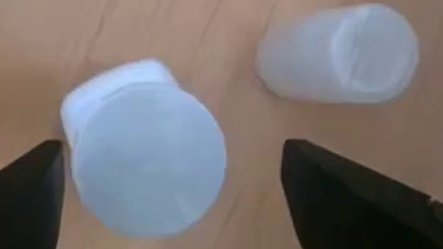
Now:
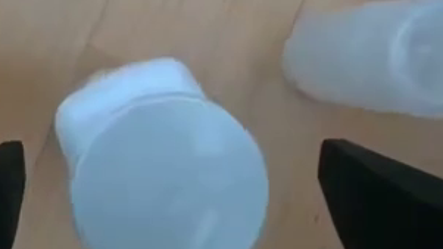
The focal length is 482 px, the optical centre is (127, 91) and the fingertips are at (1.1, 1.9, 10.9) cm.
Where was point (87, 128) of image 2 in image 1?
[83, 112]
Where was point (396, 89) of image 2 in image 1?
[337, 82]
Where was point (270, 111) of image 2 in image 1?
[244, 107]
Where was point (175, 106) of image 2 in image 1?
[152, 91]
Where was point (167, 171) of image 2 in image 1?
[147, 142]
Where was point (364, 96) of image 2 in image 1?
[315, 89]
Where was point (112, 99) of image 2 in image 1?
[104, 90]
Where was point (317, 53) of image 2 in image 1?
[277, 54]
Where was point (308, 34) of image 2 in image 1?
[272, 38]
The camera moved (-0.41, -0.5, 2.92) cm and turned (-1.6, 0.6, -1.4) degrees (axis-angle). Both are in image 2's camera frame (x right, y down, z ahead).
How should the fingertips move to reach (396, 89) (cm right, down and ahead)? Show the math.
In image 1: (337, 82)
Lens distortion: small
Without the rotation = (337, 82) rotated by (1.6, -0.6, 1.4) degrees = (331, 74)
Parallax in x = 331 - 396 = -65 px
Pixels from centre = 331 - 127 = 204 px
Depth = (focal length · move right - pixels from centre · move ahead) / parallax = (482 · (-0.41) - 204 · 2.92) / (-65) = (-197.62 - 595.68) / (-65) = -793.3 / (-65) = 12.2 cm
Right of the camera = (x - centre x) · depth / focal length = (396 - 127) · 12.2 / 482 = 6.8 cm
Down from the camera = (y - centre y) · depth / focal length = (89 - 91) · 12.2 / 482 = -0.1 cm
Offset = (right, down, depth) - fingertips = (6.8, -0.1, 12.2) - (1.1, 1.9, 10.9) = (5.7, -2.0, 1.3) cm
Between the fingers? no
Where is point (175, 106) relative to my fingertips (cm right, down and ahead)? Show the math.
In image 1: (152, 91)
Lens distortion: small
Without the rotation = (152, 91) rotated by (1.6, -0.6, 1.4) degrees = (147, 78)
Parallax in x = 147 - 175 = -28 px
Pixels from centre = 147 - 127 = 20 px
Depth = (focal length · move right - pixels from centre · move ahead) / parallax = (482 · (-0.41) - 20 · 2.92) / (-28) = (-197.62 - 58.4) / (-28) = -256.02 / (-28) = 9.1 cm
Right of the camera = (x - centre x) · depth / focal length = (175 - 127) · 9.1 / 482 = 0.9 cm
Down from the camera = (y - centre y) · depth / focal length = (106 - 91) · 9.1 / 482 = 0.3 cm
Offset = (right, down, depth) - fingertips = (0.9, 0.3, 9.1) - (1.1, 1.9, 10.9) = (-0.2, -1.6, -1.8) cm
Between the fingers? no
